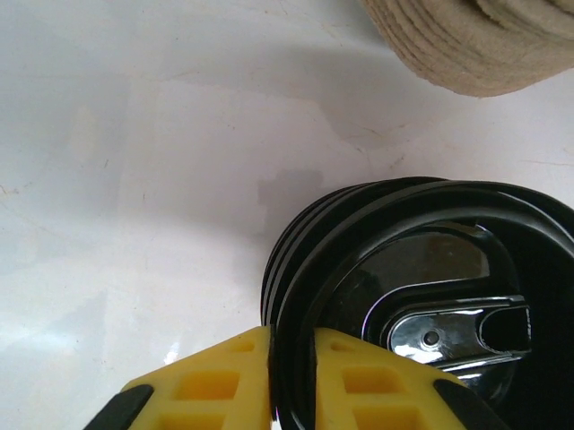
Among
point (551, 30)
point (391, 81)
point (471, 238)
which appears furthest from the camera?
point (391, 81)

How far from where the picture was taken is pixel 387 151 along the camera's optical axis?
156 mm

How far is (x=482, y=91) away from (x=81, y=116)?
0.527ft

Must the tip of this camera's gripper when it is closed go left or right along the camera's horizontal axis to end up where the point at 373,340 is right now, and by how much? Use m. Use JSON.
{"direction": "right", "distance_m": 0.026}

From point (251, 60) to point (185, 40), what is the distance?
0.100 feet

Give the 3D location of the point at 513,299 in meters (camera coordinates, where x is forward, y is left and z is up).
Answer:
(0.110, -0.071, -0.027)

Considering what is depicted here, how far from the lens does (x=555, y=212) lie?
8.9cm

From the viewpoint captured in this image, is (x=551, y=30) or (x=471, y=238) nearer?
(x=551, y=30)

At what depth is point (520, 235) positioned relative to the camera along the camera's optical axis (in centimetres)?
9.3

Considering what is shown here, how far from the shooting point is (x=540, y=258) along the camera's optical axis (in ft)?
0.320

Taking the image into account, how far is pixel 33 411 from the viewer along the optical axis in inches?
6.50

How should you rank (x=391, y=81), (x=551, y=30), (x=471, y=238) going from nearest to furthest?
(x=551, y=30), (x=471, y=238), (x=391, y=81)

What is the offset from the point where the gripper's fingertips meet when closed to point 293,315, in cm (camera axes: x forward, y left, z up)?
(-0.8, 0.0, 1.0)

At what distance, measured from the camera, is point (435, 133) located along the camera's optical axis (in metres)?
0.155

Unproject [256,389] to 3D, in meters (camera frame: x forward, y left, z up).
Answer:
(0.062, 0.005, -0.031)

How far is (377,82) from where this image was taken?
154mm

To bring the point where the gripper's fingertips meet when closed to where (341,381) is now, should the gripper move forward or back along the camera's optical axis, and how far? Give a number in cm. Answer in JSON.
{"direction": "back", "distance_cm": 2.9}

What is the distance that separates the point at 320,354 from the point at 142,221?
0.114 m

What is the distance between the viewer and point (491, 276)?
11.4cm

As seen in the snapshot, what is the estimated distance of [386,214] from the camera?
0.261 feet

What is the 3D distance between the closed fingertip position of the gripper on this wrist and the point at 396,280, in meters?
0.040

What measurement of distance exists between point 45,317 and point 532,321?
0.643ft

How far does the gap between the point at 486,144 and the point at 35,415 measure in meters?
0.243

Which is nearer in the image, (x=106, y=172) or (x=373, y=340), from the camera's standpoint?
(x=373, y=340)

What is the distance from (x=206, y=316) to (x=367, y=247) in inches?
4.18

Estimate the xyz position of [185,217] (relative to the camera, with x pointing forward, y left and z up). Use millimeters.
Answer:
(158, 46, -1)

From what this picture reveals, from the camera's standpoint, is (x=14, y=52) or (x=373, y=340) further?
(x=14, y=52)
